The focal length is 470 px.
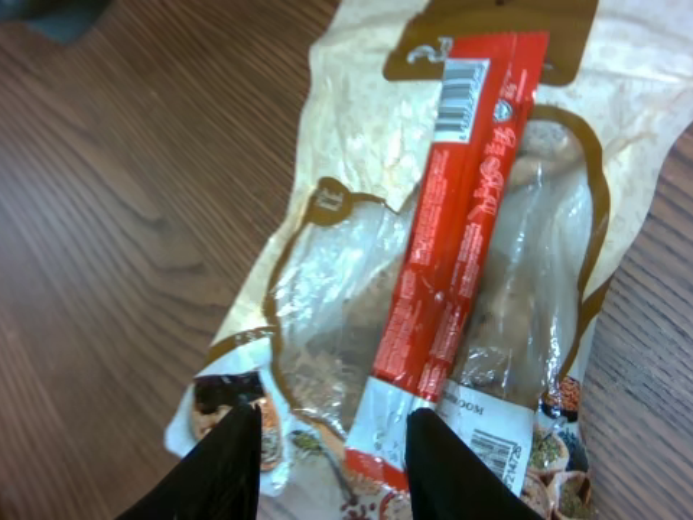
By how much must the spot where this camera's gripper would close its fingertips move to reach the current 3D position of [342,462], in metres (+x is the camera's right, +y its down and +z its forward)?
(0.001, 0.035, 0.065)

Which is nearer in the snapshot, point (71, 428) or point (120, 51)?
point (71, 428)

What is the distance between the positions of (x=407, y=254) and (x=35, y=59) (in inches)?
12.94

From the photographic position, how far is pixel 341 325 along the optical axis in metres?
0.178

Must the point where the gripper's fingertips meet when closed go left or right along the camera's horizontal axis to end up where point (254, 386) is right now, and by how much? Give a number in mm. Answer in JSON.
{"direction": "left", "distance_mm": 34}

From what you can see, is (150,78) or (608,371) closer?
(608,371)

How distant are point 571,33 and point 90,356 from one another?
275 mm

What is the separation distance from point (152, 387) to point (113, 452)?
0.040 m

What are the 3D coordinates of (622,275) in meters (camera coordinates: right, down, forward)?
(0.097, 0.005, 0.165)

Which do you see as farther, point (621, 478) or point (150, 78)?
point (150, 78)

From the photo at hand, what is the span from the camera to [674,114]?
15.9 centimetres

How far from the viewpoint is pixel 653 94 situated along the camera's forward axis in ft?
0.514

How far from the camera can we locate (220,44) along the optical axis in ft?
0.852

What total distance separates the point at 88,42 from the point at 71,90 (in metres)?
0.034

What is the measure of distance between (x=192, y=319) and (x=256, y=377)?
0.216 feet

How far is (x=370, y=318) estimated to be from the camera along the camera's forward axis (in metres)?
0.171

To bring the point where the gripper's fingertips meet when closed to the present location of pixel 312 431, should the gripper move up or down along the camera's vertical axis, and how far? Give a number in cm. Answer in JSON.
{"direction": "down", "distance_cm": 2.6}

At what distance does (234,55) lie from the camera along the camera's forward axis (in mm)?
254

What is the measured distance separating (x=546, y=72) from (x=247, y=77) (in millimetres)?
154

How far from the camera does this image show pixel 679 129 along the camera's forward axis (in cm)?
16.2

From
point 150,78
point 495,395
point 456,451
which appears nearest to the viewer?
point 456,451

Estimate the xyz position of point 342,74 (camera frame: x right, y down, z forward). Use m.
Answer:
(-0.002, -0.079, 0.200)

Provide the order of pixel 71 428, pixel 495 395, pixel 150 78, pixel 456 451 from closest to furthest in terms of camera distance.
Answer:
pixel 456 451, pixel 495 395, pixel 71 428, pixel 150 78

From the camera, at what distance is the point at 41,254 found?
288 mm

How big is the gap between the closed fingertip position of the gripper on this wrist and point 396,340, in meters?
0.063

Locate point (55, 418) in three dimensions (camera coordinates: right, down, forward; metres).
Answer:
(-0.163, 0.089, 0.258)

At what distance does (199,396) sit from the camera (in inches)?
7.12
